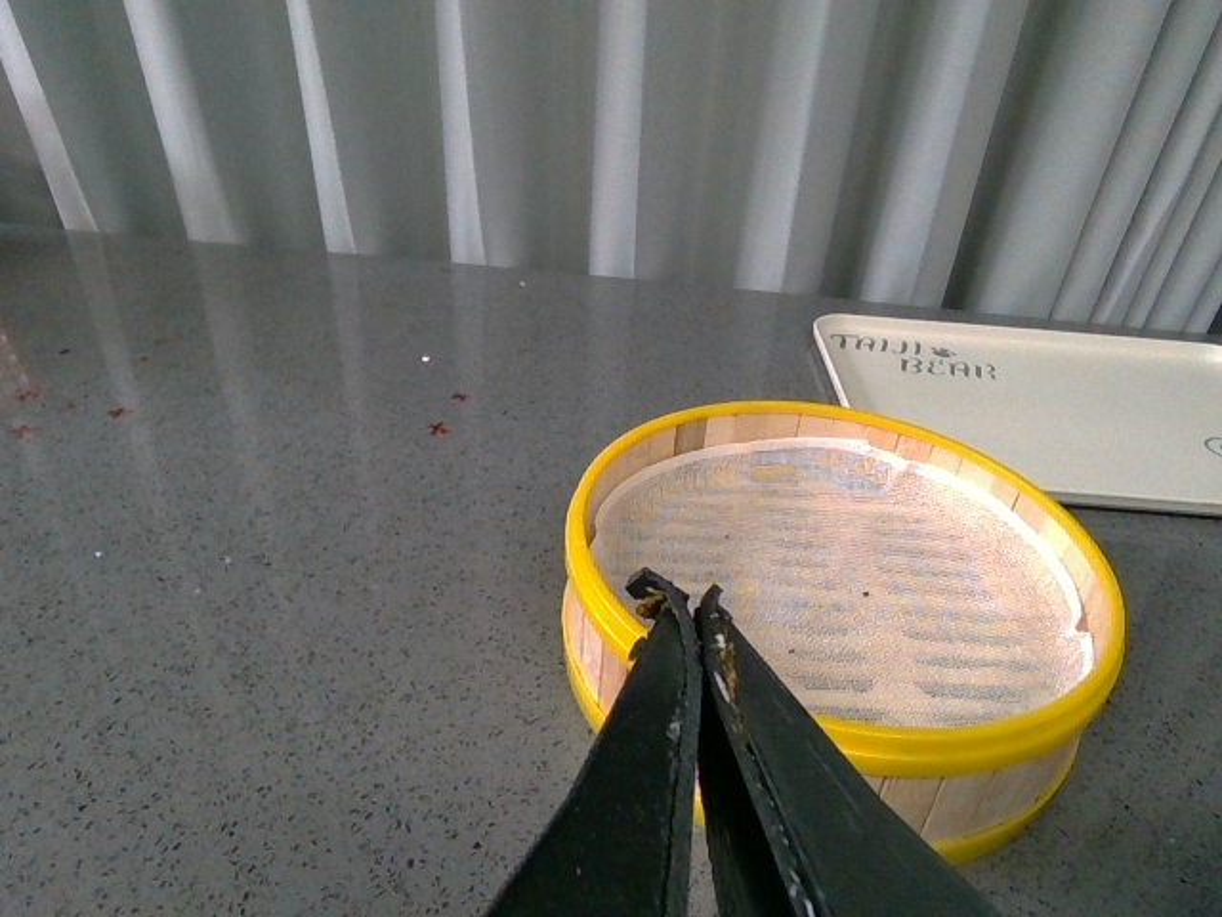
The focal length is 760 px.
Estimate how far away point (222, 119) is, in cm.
74.6
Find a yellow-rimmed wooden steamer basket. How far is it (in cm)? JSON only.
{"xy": [961, 763], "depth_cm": 22.6}
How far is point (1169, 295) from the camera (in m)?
0.72
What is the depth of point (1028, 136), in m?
0.68
